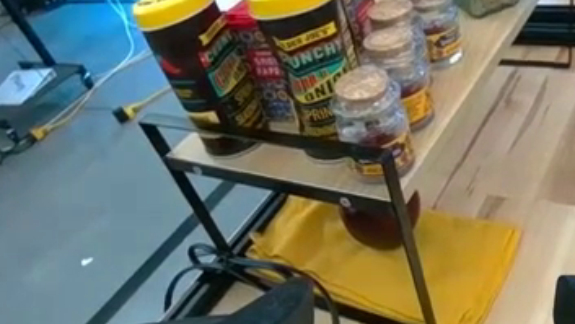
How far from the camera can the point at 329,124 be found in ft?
1.092

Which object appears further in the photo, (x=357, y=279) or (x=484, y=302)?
(x=357, y=279)

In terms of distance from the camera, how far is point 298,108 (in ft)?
1.089

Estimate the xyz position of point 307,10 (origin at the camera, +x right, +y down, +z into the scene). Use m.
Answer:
(0.012, -0.080, 0.293)

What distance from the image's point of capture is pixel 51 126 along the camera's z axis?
2.898m

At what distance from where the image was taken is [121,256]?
191.3 cm

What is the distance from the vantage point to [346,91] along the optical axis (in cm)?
28.9

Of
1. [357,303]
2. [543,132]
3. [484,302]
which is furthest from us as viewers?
[543,132]

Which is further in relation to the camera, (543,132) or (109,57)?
(109,57)

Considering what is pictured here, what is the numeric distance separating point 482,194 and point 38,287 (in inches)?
71.56

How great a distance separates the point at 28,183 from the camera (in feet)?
8.357

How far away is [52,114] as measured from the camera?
2990 millimetres

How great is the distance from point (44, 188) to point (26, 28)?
46.34 inches

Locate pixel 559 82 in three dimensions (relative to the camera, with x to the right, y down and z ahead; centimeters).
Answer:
(31.1, -9.4, 57.3)

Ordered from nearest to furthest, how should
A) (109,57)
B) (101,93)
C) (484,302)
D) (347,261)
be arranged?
(484,302)
(347,261)
(101,93)
(109,57)

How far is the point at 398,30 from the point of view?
1.069 feet

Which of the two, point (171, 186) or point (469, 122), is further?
point (171, 186)

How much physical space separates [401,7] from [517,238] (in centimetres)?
21.0

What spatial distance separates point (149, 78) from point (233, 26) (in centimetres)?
278.8

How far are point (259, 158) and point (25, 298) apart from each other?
1.806m

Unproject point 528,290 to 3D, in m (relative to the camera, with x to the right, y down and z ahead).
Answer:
(0.187, 0.100, 0.380)

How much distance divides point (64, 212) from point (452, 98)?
2155 mm

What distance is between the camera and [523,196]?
45.8 cm
